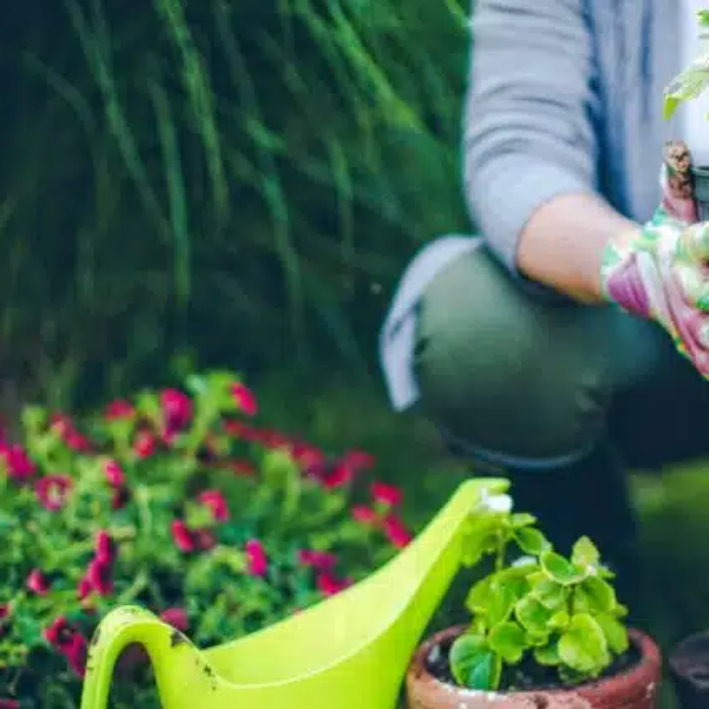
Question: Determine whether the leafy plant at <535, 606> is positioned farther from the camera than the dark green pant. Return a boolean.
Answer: false

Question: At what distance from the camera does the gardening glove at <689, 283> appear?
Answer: around 1.42 m

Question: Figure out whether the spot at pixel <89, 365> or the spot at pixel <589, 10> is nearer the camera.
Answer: the spot at pixel <589, 10>

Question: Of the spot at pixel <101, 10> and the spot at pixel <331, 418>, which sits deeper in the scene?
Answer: the spot at pixel <331, 418>

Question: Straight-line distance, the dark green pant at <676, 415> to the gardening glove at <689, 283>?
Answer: around 0.41 m

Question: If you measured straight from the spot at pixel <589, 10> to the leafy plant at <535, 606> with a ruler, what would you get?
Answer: around 0.54 m

